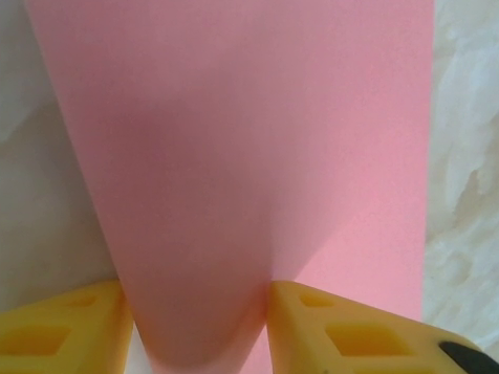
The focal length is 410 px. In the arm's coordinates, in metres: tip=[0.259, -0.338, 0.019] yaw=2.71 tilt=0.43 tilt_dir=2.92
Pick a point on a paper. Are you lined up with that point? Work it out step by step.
Paper: pixel (236, 40)
Where the gripper would land: (199, 298)
Gap right in the image ~ 0.008 m
Gap up in the image ~ 0.057 m
Image right, in the arm's axes = (cos(yaw), sin(yaw)) = (cos(2.71), sin(2.71)) = (-0.908, 0.418)
Image up, in the arm's axes = (-sin(yaw), cos(yaw)) = (-0.418, -0.908)
Move = gap right * image right + gap up * image up = 0.008 * (-0.908, 0.418) + 0.057 * (-0.418, -0.908) = (-0.031, -0.048) m
Target = tip + move = (0.259, -0.338) + (-0.031, -0.048) = (0.228, -0.386) m
Length of the move = sqrt((-0.031)**2 + (-0.048)**2) = 0.057 m
Lined up (within 0.02 m)? 0.057 >= 0.02, so no
